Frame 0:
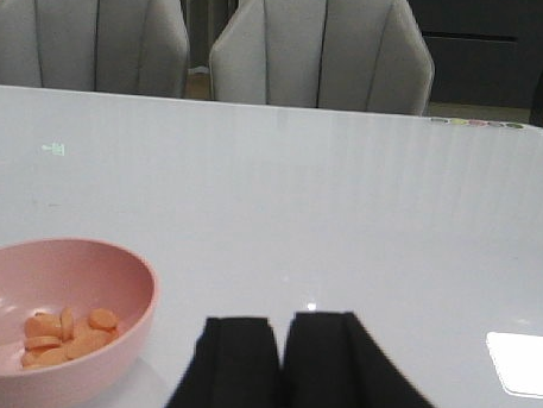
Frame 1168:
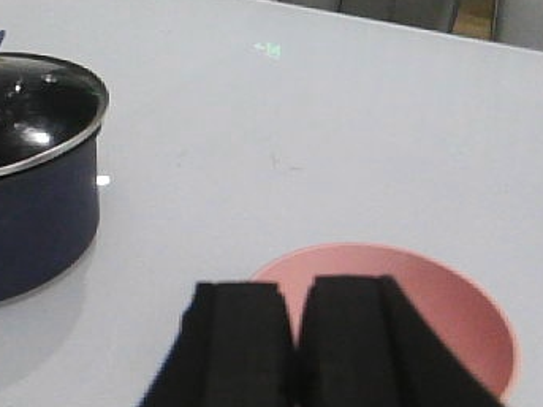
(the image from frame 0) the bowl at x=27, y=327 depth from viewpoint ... 0.379 m
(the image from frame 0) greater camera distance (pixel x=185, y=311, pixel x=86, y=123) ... Pixel x=86, y=123
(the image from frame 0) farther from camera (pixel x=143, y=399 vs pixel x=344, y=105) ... Pixel x=344, y=105
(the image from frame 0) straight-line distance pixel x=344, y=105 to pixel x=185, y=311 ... 0.967 m
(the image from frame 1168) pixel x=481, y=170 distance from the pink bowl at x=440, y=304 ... 0.248 m
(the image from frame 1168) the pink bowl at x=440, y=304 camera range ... 0.415 m
